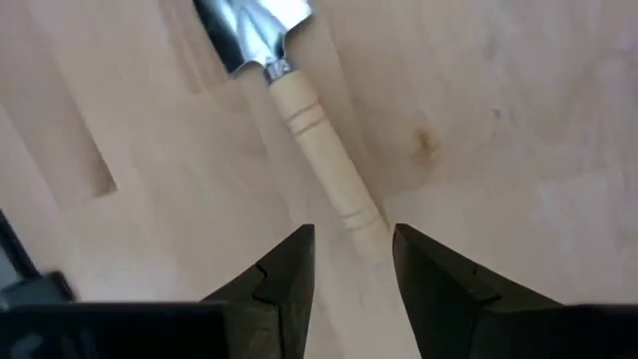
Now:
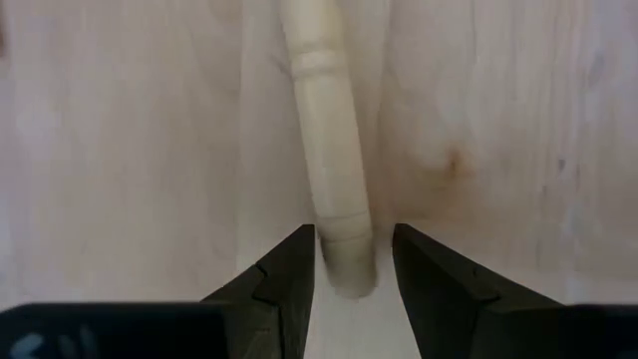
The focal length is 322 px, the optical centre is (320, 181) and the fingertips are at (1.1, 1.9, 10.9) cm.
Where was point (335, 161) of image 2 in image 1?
[340, 180]
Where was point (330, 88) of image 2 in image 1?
[319, 134]
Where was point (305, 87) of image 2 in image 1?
[303, 137]
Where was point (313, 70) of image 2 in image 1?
[304, 127]
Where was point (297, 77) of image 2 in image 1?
[296, 133]
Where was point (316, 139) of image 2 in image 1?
[322, 170]
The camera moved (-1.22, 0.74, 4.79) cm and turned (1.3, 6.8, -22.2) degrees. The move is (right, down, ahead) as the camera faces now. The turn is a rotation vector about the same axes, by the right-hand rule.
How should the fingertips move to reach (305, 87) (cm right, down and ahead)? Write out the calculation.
Same point in image 1: (303, 137)
Lens distortion: small
Corrected for the turn = (303, 137) rotated by (-1.3, -6.8, 22.2) degrees = (282, 133)
Disparity in y = 133 - 87 = 46 px
Pixels from centre = 133 - 181 = -48 px
Depth = (focal length * move down - pixels from centre * move ahead) / disparity = (322 * 0.74 - (-48) * 4.79) / 46 = (238.28 - (-229.92)) / 46 = 468.2 / 46 = 10.2 cm
Right of the camera = (x - centre x) * depth / focal length = (305 - 320) * 10.2 / 322 = -0.5 cm
Down from the camera = (y - centre y) * depth / focal length = (87 - 181) * 10.2 / 322 = -3.0 cm
Offset = (right, down, depth) - fingertips = (-0.5, -3.0, 10.2) - (1.1, 1.9, 10.9) = (-1.6, -4.9, -0.7) cm
Would closing now pinch that exact spot? no
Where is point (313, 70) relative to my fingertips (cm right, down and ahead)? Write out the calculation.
Same point in image 1: (304, 127)
Lens distortion: small
Corrected for the turn = (304, 127) rotated by (-1.3, -6.8, 22.2) degrees = (287, 124)
Disparity in y = 124 - 70 = 54 px
Pixels from centre = 124 - 181 = -57 px
Depth = (focal length * move down - pixels from centre * move ahead) / disparity = (322 * 0.74 - (-57) * 4.79) / 54 = (238.28 - (-273.03)) / 54 = 511.31 / 54 = 9.5 cm
Right of the camera = (x - centre x) * depth / focal length = (313 - 320) * 9.5 / 322 = -0.2 cm
Down from the camera = (y - centre y) * depth / focal length = (70 - 181) * 9.5 / 322 = -3.3 cm
Offset = (right, down, depth) - fingertips = (-0.2, -3.3, 9.5) - (1.1, 1.9, 10.9) = (-1.3, -5.2, -1.4) cm
Would closing now pinch that exact spot? no
